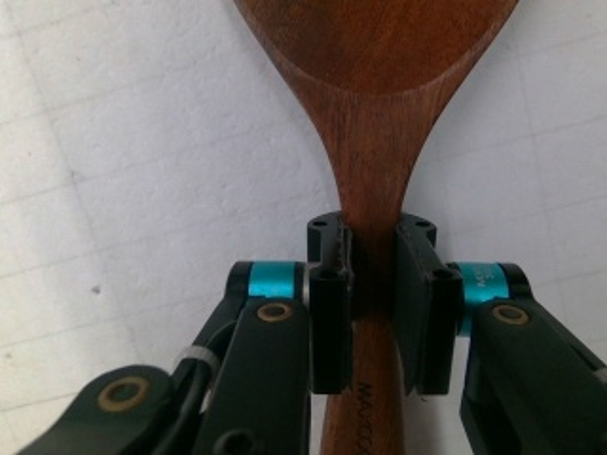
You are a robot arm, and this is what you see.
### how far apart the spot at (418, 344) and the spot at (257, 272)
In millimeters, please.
31 mm

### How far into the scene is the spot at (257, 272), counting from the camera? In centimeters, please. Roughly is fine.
8 cm

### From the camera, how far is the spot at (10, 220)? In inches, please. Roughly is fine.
5 in

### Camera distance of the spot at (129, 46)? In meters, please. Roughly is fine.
0.11 m

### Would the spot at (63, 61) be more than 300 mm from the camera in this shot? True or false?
false

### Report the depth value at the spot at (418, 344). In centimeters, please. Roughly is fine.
7 cm

